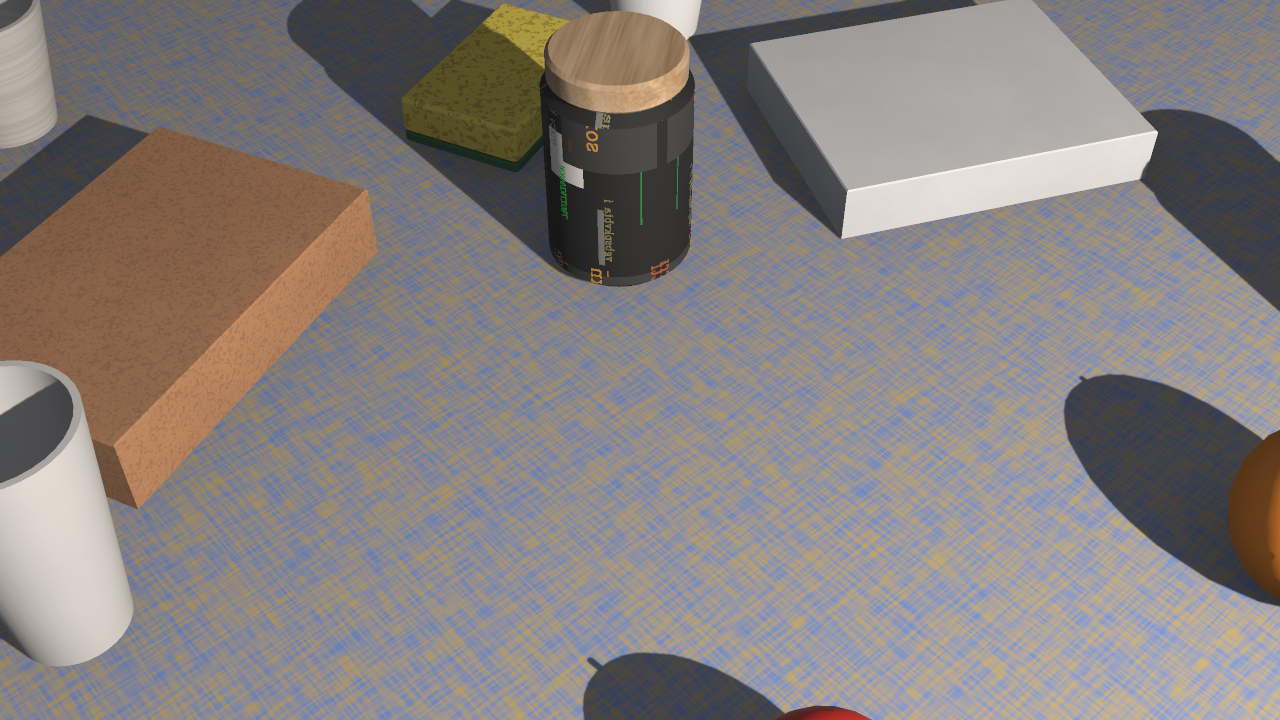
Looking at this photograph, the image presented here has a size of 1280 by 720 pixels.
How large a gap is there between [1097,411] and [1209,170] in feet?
0.690

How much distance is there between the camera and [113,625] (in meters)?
0.567

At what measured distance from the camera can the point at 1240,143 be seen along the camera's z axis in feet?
2.664

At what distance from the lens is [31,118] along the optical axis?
0.807 metres

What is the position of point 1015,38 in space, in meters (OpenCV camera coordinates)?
(0.217, -0.186, 0.832)

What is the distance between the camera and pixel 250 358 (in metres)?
0.667

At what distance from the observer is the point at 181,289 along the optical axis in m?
0.664

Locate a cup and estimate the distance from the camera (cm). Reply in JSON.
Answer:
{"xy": [55, 524], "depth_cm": 50.9}

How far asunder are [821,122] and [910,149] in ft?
0.166

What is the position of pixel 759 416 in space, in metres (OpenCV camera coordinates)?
(0.055, 0.026, 0.662)

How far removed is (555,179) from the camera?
69.1 centimetres

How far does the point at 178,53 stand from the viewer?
34.72 inches

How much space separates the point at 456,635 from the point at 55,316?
0.242 meters

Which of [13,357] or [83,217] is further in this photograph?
[83,217]

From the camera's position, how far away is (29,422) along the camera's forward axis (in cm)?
54.2

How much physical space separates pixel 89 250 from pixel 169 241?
3.7cm

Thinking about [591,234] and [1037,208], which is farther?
[1037,208]
